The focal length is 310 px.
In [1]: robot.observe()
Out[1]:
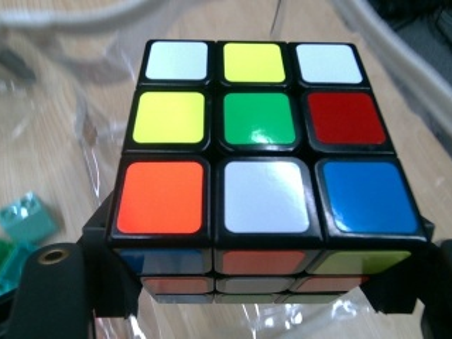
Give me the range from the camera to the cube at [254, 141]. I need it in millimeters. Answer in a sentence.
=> Its depth is about 73 millimeters.
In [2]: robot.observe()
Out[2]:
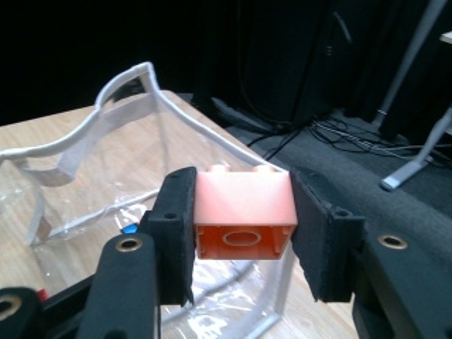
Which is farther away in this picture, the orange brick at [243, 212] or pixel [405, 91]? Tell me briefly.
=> Pixel [405, 91], I'd say.
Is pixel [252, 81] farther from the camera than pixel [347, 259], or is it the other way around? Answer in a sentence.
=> Pixel [252, 81] is deeper.
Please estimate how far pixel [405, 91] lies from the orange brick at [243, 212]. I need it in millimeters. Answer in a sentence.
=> I'd say 1998 millimeters.
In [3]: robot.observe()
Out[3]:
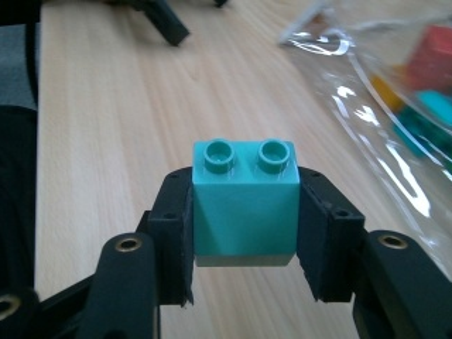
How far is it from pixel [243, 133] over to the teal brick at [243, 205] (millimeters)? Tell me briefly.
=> Roughly 137 millimeters in a straight line.
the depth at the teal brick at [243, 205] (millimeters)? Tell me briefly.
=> 90 millimeters, roughly.
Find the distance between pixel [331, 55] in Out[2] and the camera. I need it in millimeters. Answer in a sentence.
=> It's about 1545 millimeters away.
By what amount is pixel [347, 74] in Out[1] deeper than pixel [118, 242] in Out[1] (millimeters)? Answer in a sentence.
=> It's 24 millimeters deeper.
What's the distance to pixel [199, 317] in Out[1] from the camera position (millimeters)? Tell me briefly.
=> 258 millimeters or so.
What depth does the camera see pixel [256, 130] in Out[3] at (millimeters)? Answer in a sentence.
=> The camera is 225 millimeters from pixel [256, 130] in Out[3].
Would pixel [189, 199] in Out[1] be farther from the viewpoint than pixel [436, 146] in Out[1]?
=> no
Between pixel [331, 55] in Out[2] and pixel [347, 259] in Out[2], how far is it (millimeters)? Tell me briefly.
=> roughly 1660 millimeters
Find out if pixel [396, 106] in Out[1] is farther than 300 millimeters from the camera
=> yes
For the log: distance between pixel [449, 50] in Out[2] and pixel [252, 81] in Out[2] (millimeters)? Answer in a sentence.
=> I'd say 1000 millimeters.
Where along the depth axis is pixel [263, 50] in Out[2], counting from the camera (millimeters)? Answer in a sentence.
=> It's 1487 millimeters away.
